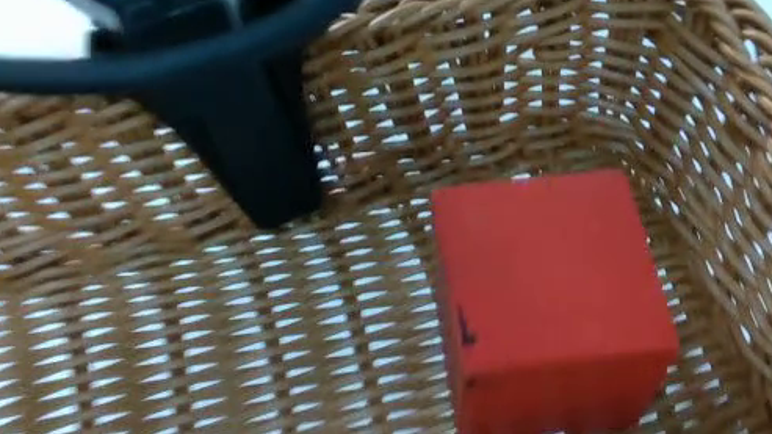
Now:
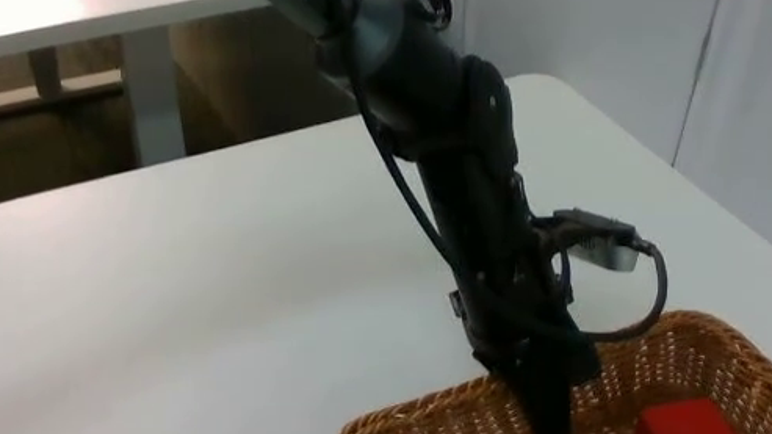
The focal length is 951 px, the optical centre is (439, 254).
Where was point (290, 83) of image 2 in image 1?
out of view
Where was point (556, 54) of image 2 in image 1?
out of view
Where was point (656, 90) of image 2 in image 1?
out of view
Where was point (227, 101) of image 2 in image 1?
out of view
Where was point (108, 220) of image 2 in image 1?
out of view
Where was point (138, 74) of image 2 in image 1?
out of view
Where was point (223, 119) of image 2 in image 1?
out of view
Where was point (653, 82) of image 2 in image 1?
out of view
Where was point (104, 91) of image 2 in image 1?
out of view
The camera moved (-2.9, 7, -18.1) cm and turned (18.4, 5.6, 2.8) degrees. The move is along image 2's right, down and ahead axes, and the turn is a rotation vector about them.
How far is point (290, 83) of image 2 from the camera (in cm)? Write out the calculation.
Same point in image 1: out of view, so can't triangulate
Depth by eye ≈ 186.1 cm
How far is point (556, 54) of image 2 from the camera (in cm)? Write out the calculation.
Same point in image 1: out of view, so can't triangulate
Depth by eye ≈ 109.8 cm
